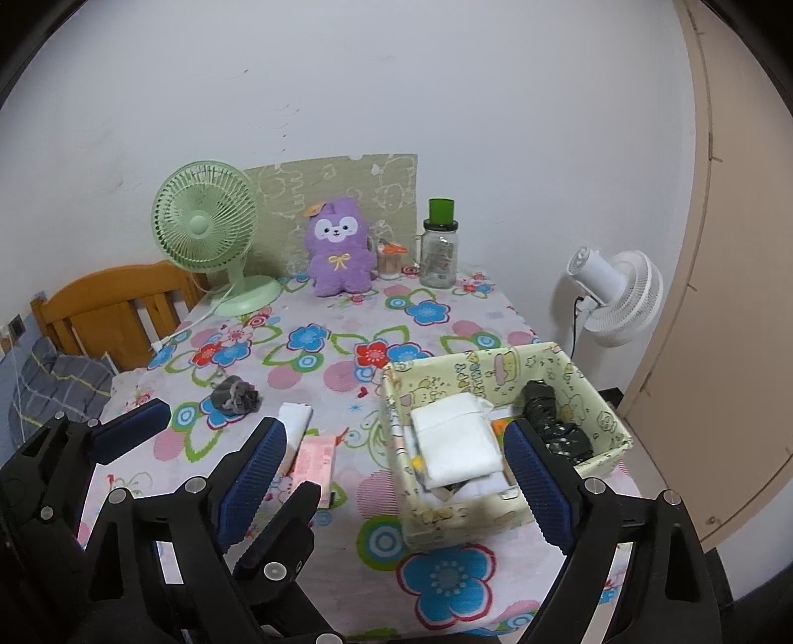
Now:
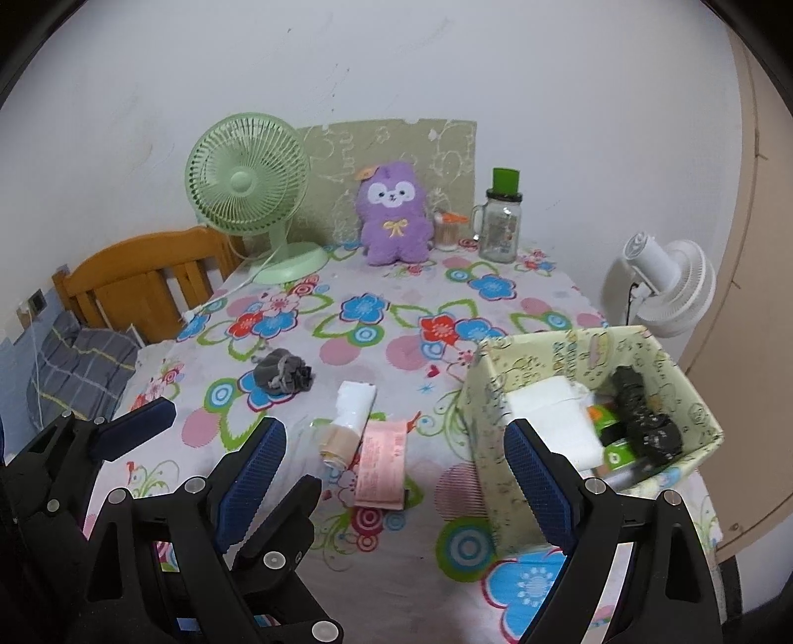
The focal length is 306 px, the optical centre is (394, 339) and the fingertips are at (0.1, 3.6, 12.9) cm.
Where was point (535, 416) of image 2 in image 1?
[436, 429]
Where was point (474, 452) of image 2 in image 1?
[391, 461]
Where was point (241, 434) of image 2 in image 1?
[201, 449]
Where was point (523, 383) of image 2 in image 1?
[431, 400]
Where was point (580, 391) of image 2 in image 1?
[482, 406]
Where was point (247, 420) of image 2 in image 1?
[207, 438]
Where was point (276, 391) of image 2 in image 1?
[229, 412]
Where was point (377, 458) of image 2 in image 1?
[308, 466]
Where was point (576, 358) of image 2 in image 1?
[481, 376]
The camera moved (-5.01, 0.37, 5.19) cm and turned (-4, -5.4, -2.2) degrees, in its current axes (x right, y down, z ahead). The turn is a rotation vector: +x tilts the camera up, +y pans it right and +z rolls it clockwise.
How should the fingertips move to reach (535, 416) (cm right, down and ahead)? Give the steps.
Match in image 1: (436, 429)
Lens distortion: too large to triangulate
Depth ≈ 21.8 cm
Right of the camera ≈ 11.1 cm
Down from the camera ≈ 6.1 cm
From the fingertips = (right, down, depth) − fingertips = (11.1, 6.1, 21.8) − (0.1, 3.6, 12.9) = (11.0, 2.5, 8.9) cm
Between the fingers? no
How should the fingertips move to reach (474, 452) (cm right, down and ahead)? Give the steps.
Match in image 1: (391, 461)
Lens distortion: too large to triangulate
Depth ≈ 24.3 cm
Right of the camera ≈ 6.9 cm
Down from the camera ≈ 9.7 cm
From the fingertips = (right, down, depth) − fingertips = (6.9, 9.7, 24.3) − (0.1, 3.6, 12.9) = (6.8, 6.1, 11.4) cm
Between the fingers? no
